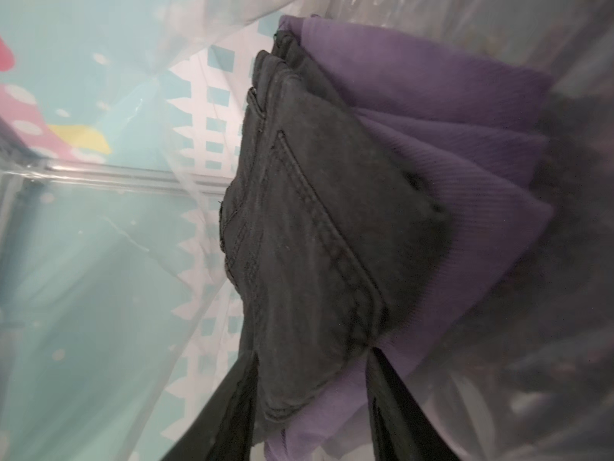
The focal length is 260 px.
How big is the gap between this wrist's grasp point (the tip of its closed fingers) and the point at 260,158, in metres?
0.135

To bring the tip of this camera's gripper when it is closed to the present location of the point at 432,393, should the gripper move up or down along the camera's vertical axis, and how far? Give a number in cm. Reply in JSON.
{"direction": "down", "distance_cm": 1.8}

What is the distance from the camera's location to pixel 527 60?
0.263 ft

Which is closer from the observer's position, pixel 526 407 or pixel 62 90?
pixel 526 407

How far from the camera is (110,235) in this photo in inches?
19.30

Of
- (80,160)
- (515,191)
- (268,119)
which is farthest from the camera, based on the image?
(80,160)

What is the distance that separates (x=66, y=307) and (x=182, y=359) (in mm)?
204

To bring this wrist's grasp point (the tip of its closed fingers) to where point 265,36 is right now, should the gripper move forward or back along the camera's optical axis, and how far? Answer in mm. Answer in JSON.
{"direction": "forward", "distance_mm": 194}

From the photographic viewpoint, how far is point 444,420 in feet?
0.352

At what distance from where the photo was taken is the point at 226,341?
0.512 m

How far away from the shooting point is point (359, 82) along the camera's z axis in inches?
4.73

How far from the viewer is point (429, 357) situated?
0.115 metres

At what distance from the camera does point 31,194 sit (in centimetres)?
46.1

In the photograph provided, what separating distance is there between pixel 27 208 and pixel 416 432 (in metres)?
0.648

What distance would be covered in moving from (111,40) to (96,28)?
0.015 m

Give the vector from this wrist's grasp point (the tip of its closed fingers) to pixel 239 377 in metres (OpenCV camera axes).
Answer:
(-0.023, -0.007, -0.017)

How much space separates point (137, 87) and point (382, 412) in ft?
1.416

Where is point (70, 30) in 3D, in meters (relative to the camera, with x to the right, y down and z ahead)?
(-0.254, -0.199, 0.274)

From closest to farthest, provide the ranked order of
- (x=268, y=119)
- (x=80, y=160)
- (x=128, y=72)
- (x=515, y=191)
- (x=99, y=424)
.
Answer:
(x=515, y=191), (x=268, y=119), (x=128, y=72), (x=99, y=424), (x=80, y=160)

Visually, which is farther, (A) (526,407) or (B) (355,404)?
(B) (355,404)

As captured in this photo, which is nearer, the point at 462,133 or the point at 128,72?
the point at 462,133

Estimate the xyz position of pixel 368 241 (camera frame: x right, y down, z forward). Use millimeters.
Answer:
(21, 3, 87)

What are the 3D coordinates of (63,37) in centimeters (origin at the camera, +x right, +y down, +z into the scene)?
(-26.6, -19.7, 28.0)

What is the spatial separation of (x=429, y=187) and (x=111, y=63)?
0.402 meters

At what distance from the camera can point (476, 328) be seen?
0.312 feet

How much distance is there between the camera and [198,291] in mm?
519

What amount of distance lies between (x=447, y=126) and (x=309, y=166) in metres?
0.056
